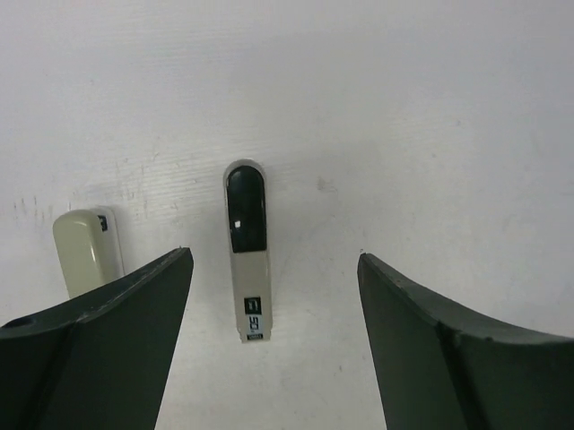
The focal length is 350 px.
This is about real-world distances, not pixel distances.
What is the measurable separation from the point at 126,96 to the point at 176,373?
24.2 cm

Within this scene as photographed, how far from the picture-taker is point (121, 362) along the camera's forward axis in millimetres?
89

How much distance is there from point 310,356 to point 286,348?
0.024 meters

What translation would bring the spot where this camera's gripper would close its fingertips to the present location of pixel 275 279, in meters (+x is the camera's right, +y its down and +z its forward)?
(-0.003, 0.037, 0.167)

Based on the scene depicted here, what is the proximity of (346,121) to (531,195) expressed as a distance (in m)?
0.200

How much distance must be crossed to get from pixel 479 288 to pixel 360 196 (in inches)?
6.04

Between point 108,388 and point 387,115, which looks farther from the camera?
point 387,115

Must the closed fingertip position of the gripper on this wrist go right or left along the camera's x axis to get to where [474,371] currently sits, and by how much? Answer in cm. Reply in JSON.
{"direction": "right", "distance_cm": 3.7}

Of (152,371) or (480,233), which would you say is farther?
(480,233)

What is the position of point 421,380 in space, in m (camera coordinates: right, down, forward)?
(0.030, 0.036, 0.078)

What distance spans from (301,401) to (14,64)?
1.237ft

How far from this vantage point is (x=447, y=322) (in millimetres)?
76

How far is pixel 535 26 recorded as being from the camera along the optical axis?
13.01 inches

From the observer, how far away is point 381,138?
319 mm

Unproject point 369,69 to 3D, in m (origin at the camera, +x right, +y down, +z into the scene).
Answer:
(0.075, -0.133, 0.312)

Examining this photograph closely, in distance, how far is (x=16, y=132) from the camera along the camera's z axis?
279mm

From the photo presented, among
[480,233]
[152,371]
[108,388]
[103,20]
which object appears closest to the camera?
[108,388]

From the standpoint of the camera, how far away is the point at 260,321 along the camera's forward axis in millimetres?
281

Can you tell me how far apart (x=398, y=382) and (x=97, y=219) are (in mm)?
238

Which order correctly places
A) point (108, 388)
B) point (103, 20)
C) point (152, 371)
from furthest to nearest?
point (103, 20) > point (152, 371) > point (108, 388)

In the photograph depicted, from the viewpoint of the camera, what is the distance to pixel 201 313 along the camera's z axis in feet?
1.019

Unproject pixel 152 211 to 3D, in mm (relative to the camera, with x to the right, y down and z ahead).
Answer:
(-113, -6, 298)

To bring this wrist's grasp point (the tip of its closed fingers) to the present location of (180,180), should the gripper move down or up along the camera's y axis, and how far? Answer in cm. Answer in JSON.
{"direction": "up", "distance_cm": 5.0}

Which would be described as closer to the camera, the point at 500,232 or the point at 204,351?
the point at 204,351

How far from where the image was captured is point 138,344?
3.89 inches

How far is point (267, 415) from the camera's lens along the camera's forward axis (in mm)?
326

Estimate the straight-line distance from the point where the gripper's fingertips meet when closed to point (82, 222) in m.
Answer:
0.168
